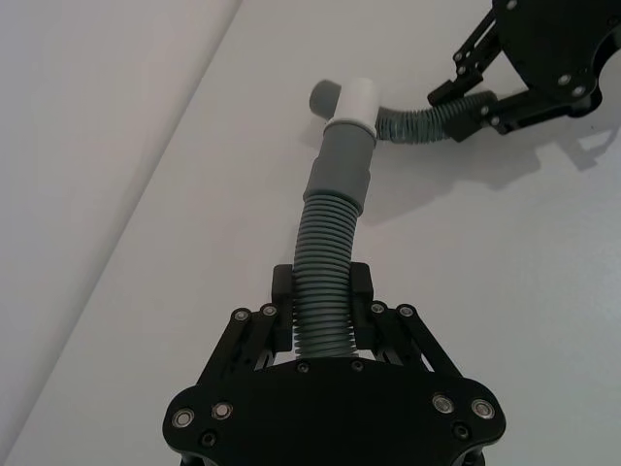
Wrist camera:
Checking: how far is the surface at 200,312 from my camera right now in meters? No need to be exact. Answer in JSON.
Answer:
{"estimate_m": 0.29}
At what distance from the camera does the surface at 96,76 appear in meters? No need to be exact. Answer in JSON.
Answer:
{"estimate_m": 0.35}
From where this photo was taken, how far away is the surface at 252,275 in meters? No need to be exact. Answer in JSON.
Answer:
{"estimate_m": 0.29}
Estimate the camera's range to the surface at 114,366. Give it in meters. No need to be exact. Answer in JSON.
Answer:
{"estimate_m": 0.28}
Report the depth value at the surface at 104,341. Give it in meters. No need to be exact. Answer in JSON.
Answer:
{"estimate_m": 0.29}
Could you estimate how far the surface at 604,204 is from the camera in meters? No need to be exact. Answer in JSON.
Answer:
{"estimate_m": 0.26}
